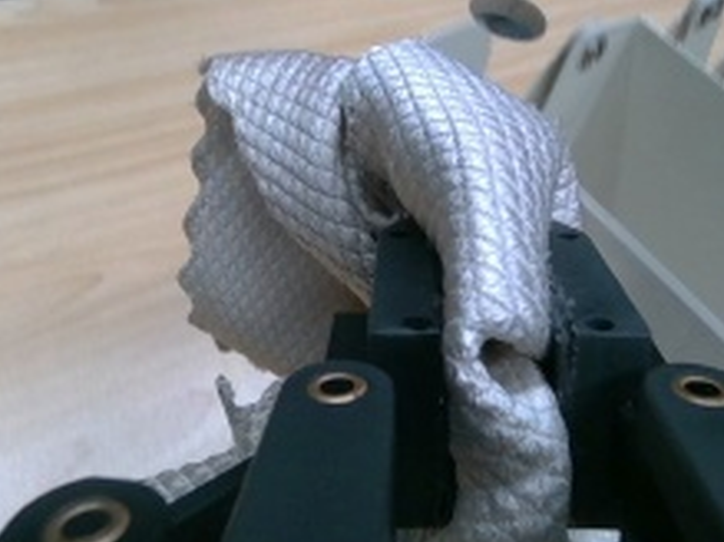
How far does the surface at [371, 378] lie from the point of view of this shot in cm? Tell me briefly.
Roughly 7.4 cm from the viewpoint.
Under 50 cm from the camera, the surface at [38, 371]? Yes or no?
Yes.
What distance separates the bunched silver-grey quilted cloth at pixel [477, 190] from the camera in cm? Tell me briefly.
Approximately 8.6 cm.
In this picture, how far from the camera is the surface at [500, 447] in cm? Tell me briefly.
7.7 cm or so.
How far back from the lens is the surface at [348, 193] in cm? Tell me briefly.
Roughly 10.7 cm from the viewpoint.
Distance from camera to the surface at [447, 236]: does it exceed 6.2 cm? Yes or no?
Yes.
Depth to the surface at [487, 332], please. (in cm) Tell me briefly.
The camera is 7.8 cm from the surface at [487, 332].
